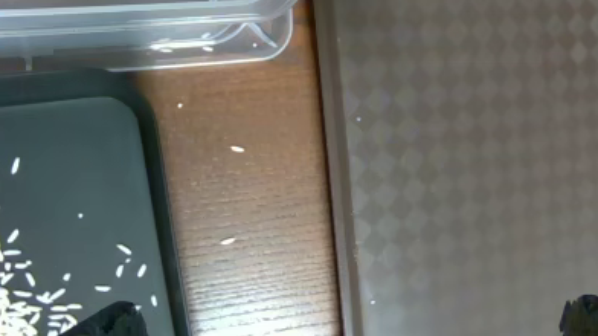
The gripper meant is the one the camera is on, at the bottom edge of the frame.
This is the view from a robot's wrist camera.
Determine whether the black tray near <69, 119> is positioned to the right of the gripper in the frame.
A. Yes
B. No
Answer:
B
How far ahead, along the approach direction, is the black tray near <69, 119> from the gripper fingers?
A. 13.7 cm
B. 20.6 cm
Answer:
A
